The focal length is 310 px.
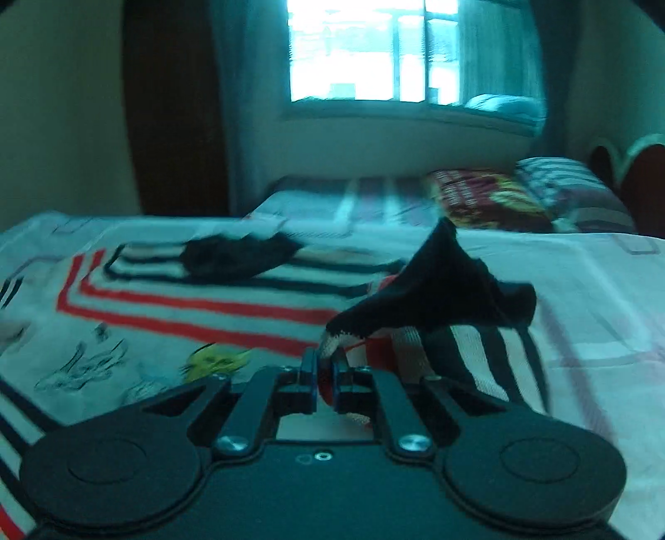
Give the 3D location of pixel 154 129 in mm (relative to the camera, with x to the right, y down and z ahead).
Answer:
(-1197, -1068, 1700)

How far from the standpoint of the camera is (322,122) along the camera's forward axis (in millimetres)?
1606

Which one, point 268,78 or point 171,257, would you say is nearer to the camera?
point 171,257

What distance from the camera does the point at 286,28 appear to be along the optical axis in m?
1.34

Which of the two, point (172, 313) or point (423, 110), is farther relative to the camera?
point (423, 110)

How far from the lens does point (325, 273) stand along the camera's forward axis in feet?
1.01

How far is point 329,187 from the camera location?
1588 mm

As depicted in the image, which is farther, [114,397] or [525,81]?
[525,81]

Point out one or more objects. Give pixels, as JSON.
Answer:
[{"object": "headboard", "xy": [640, 178]}]

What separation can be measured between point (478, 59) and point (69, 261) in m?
3.34

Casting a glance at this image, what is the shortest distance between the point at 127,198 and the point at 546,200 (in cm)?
267.6

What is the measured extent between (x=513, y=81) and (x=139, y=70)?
326.6cm

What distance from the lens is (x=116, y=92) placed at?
1.55 metres

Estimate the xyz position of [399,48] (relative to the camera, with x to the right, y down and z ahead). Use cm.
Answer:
(43.9, -141.5, 141.5)

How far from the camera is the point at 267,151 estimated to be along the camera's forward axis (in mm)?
1718

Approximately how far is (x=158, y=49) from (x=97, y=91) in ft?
1.74

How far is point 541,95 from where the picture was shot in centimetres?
123.0

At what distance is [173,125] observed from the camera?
1.68 meters
